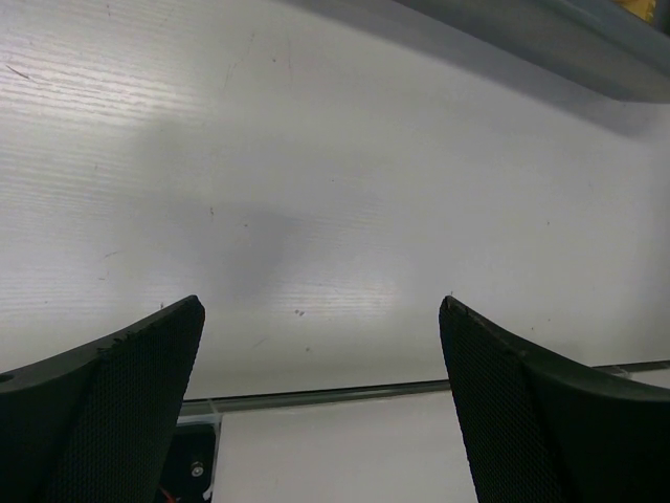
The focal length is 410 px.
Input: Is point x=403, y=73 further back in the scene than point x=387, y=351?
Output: nope
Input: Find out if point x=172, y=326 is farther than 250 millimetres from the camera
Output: nope
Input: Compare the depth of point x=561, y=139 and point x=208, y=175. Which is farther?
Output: point x=561, y=139
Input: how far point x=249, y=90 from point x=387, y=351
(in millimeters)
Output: 282
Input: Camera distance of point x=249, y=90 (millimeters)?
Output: 310
